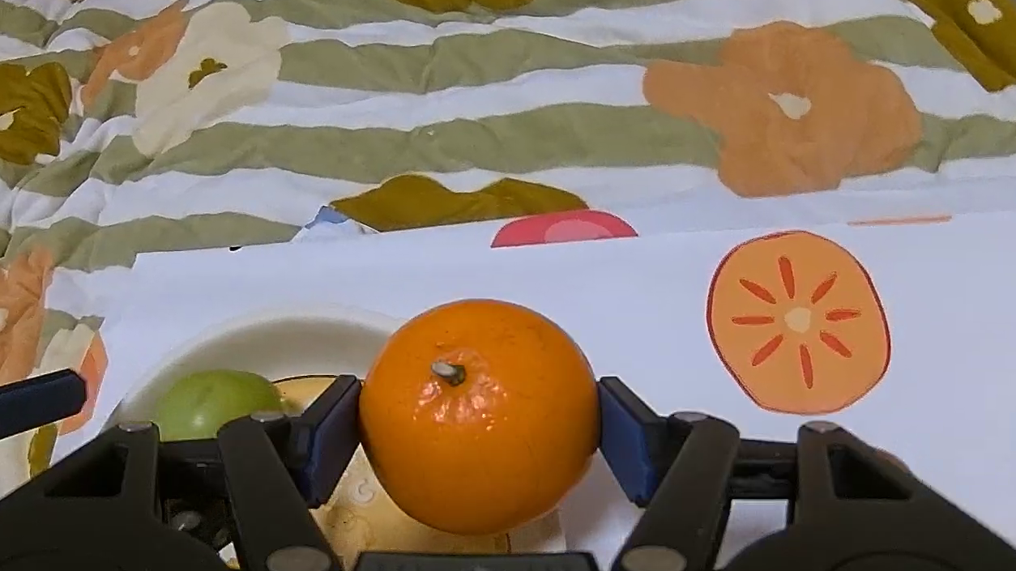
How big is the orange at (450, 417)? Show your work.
Physical size ≈ 5.0 cm
Edges: (360, 417), (598, 417)
Size in pixels = 598 - 360 = 238 px
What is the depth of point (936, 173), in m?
0.450
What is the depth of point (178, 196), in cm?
64.1
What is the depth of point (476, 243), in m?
0.295
